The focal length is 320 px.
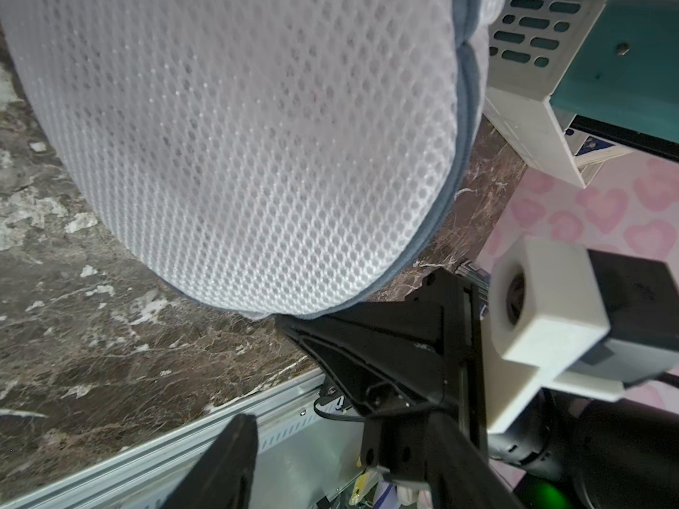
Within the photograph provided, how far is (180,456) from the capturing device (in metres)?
0.335

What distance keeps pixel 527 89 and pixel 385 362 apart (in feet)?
0.779

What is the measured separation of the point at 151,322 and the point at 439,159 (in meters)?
0.233

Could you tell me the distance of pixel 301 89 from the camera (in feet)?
0.239

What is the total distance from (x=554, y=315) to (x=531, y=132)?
12.13 inches

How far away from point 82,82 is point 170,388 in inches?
9.95

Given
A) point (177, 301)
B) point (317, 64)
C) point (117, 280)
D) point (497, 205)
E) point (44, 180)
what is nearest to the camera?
point (317, 64)

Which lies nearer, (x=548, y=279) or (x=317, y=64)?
(x=317, y=64)

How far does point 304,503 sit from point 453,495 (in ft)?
2.603

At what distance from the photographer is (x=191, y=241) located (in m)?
0.111

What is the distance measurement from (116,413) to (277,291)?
0.769 feet

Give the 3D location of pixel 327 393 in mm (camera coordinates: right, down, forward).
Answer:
(-17, 187, 463)

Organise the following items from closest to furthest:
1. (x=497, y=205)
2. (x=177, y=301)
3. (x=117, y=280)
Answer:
(x=117, y=280), (x=177, y=301), (x=497, y=205)

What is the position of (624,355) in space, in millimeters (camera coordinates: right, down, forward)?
(83, 27, 93)

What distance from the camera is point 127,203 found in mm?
112

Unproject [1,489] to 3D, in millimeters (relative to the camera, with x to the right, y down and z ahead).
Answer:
(-238, 155, 226)

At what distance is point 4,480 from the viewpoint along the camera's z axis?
0.733 feet

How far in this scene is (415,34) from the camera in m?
0.062

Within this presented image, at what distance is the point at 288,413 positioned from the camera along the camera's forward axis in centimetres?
43.3

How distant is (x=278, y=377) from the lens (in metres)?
0.377

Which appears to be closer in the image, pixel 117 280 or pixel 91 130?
pixel 91 130

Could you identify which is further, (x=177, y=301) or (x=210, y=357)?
(x=210, y=357)

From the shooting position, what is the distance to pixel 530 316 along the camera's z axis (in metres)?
0.094
